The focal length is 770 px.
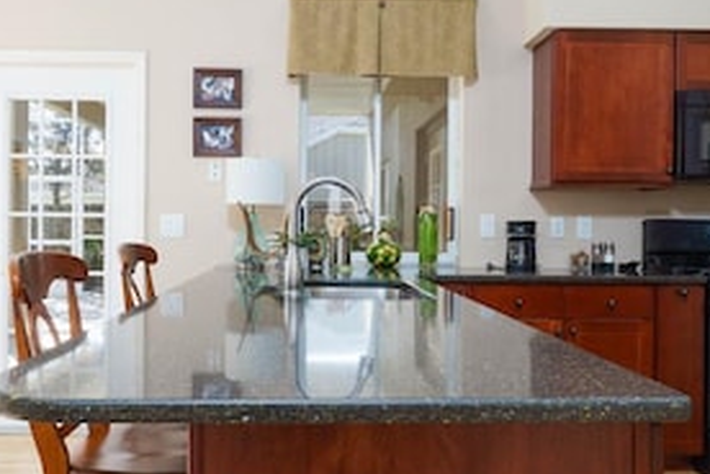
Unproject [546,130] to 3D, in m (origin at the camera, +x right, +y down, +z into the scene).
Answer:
(0.92, -0.52, 3.75)

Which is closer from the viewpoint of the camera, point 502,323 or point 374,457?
point 374,457

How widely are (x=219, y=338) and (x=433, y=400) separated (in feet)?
1.83

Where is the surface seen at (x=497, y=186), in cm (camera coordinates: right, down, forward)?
(73, -26, 401)

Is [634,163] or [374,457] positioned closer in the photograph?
[374,457]

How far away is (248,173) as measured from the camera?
3646 mm

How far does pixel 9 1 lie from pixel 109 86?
649 millimetres

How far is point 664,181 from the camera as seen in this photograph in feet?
12.0

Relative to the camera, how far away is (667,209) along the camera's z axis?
13.2 feet

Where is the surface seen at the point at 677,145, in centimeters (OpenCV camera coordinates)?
(149, -43, 364)

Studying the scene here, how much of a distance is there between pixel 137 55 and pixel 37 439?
2.78m

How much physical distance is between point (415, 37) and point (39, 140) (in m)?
2.02

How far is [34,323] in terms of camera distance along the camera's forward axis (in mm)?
1641

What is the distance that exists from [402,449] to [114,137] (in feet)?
10.9

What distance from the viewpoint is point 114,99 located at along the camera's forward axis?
393 cm

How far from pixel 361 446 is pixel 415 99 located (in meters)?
3.27

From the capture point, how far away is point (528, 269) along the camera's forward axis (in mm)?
3886

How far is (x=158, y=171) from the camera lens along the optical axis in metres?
3.90

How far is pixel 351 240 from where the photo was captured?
336 cm

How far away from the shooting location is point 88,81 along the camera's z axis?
393 cm

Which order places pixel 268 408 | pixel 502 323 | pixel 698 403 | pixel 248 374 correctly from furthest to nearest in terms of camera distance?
pixel 698 403 > pixel 502 323 > pixel 248 374 > pixel 268 408

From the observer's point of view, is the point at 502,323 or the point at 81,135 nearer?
the point at 502,323

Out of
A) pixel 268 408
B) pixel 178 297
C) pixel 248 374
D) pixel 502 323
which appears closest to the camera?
pixel 268 408
